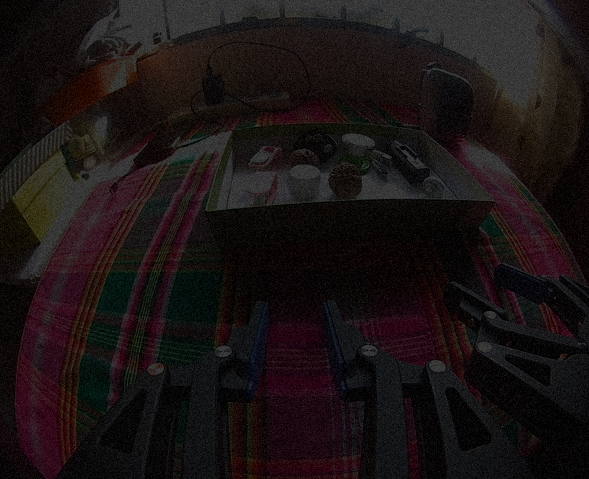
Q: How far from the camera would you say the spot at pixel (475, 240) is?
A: Close to 16 cm.
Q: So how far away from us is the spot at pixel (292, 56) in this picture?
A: I'd say 37 cm.
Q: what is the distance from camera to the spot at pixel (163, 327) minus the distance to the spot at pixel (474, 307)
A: About 3 cm further away.
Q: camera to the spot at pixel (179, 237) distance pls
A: That's 17 cm.
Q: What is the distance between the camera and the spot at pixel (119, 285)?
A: I'd estimate 14 cm.
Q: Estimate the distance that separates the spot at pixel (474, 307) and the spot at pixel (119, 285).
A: 24 cm or so.
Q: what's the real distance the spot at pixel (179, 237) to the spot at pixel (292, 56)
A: Just about 48 cm.
